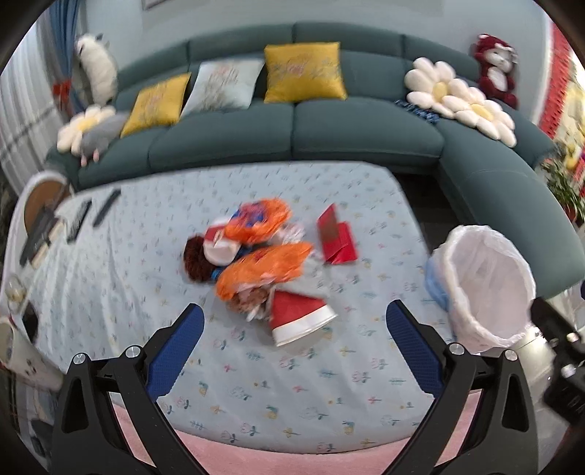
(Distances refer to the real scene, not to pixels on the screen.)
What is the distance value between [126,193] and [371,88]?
1.33 metres

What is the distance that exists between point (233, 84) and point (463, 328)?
1296 millimetres

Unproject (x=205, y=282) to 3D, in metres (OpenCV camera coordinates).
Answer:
(-0.143, 0.073, 0.345)

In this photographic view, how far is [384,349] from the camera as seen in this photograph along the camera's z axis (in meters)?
0.26

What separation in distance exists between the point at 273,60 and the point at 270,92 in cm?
22.1

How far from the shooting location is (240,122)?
882 mm

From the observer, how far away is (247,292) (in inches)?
11.17

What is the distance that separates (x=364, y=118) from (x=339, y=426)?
1025 mm

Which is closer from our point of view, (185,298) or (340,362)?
(340,362)

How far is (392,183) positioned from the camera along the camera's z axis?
487mm

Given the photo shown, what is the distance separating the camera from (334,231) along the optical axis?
35.0cm

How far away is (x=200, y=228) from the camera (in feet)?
1.39

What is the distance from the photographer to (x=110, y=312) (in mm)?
299

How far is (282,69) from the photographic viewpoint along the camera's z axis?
0.96 meters

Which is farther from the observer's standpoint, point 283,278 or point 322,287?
point 322,287

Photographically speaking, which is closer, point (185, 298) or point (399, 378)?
point (399, 378)

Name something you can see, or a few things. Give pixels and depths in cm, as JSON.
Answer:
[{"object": "red box", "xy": [336, 238], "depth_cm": 34.2}, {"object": "red cup", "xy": [300, 318], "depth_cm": 27.1}, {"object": "table", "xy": [110, 292], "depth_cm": 32.6}]

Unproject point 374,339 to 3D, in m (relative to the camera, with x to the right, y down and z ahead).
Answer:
(0.112, 0.140, 0.273)
